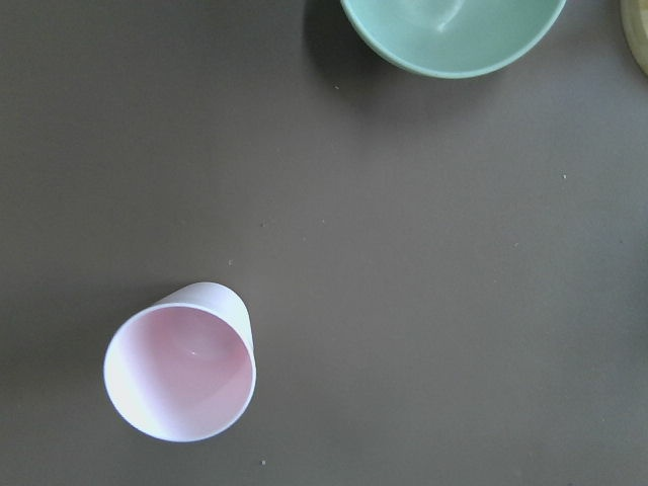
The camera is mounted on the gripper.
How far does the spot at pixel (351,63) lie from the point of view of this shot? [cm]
Close to 30.2 cm.
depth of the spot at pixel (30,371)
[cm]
32.0 cm.
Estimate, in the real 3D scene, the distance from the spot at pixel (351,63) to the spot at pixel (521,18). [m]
Close to 0.102 m.
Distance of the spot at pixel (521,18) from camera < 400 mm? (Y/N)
Y
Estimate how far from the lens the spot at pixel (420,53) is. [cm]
27.4 cm, roughly.
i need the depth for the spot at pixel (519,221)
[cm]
Approximately 32.8 cm.
